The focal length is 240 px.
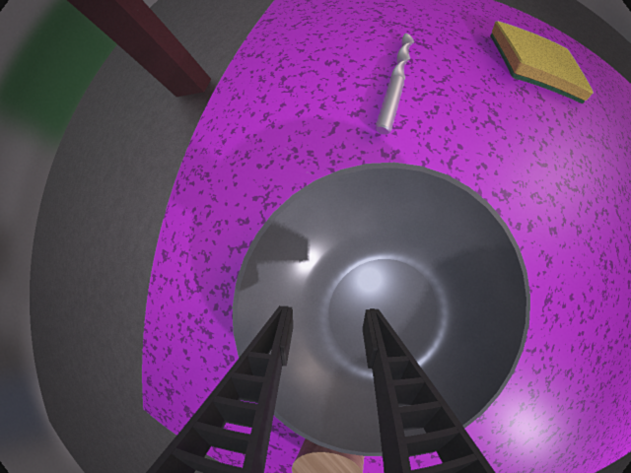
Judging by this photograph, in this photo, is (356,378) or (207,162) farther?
(207,162)

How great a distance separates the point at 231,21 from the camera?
1313 mm

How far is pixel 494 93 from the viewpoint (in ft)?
0.45

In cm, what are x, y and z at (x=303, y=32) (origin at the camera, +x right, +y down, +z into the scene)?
(-1.3, -21.5, 18.9)

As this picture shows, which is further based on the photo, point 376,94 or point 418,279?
point 376,94

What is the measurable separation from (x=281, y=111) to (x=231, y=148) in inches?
1.97

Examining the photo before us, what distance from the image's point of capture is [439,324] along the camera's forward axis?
0.404 ft

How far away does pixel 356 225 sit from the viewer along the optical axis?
13.5cm

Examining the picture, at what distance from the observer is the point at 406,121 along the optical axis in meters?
0.15

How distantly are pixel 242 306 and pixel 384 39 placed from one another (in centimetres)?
24.9

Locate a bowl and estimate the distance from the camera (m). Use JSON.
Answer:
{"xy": [397, 268], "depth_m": 0.134}

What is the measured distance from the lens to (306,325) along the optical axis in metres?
0.14

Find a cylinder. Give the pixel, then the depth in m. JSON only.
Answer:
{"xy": [325, 460], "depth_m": 0.095}

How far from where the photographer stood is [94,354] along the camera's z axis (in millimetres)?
1106

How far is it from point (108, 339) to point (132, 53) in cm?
174.3

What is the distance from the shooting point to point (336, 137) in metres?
0.16

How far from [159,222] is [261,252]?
4.061ft

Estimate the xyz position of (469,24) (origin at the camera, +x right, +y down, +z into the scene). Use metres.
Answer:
(0.171, -0.236, 0.152)

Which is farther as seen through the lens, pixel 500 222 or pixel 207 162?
pixel 207 162
